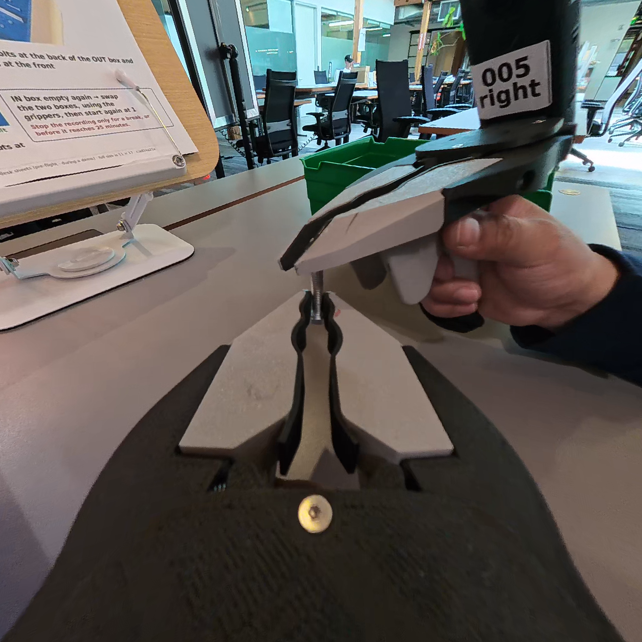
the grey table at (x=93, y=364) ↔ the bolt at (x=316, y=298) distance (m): 0.223
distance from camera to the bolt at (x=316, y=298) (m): 0.135
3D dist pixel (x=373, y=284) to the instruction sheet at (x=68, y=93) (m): 0.321
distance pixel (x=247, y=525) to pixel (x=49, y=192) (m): 0.300
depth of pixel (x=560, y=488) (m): 0.164
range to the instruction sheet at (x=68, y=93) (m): 0.245
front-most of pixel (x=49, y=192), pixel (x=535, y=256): pixel (x=535, y=256)
